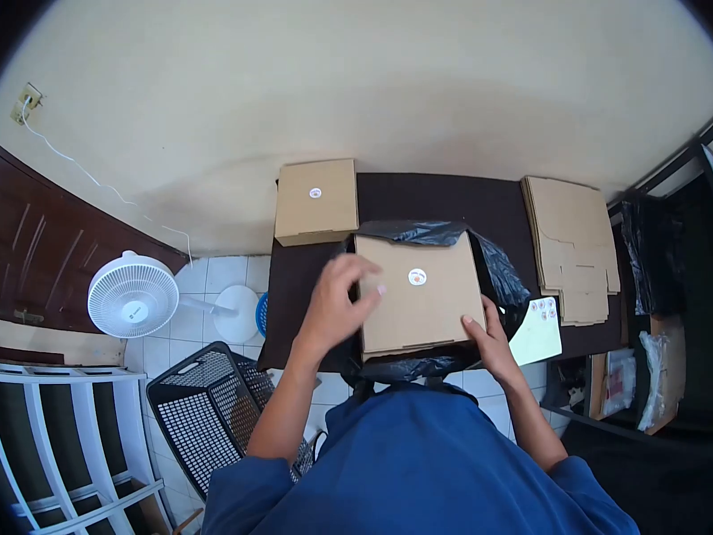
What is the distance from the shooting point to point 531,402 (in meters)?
0.320

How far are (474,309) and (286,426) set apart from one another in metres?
0.341

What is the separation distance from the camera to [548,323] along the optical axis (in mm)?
592

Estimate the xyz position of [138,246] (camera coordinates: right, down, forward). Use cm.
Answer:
(-111.5, -12.6, 107.1)

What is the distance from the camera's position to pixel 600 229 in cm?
60.5

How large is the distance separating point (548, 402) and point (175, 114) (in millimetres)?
2210

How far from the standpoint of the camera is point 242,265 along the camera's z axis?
147.8 cm

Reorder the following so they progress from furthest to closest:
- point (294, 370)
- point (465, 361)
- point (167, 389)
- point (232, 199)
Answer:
1. point (232, 199)
2. point (167, 389)
3. point (465, 361)
4. point (294, 370)

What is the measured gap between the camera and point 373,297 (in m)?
0.372

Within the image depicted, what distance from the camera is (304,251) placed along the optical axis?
2.208ft

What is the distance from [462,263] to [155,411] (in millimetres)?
946

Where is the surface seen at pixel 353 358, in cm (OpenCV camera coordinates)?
(-0.7, 16.3, 47.2)

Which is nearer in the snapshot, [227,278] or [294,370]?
[294,370]

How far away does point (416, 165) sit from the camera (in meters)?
0.675

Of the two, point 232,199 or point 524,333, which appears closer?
point 524,333

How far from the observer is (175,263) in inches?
54.09

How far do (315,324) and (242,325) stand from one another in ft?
3.929

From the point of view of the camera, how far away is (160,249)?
119.1 cm

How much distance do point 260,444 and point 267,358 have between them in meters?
0.337

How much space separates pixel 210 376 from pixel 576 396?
1721 mm

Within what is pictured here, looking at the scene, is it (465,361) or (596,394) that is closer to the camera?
(465,361)

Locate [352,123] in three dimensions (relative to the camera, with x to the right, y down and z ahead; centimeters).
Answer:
(-1.4, -40.2, 69.1)

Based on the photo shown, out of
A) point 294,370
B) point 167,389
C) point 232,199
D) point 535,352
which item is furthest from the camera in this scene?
point 232,199
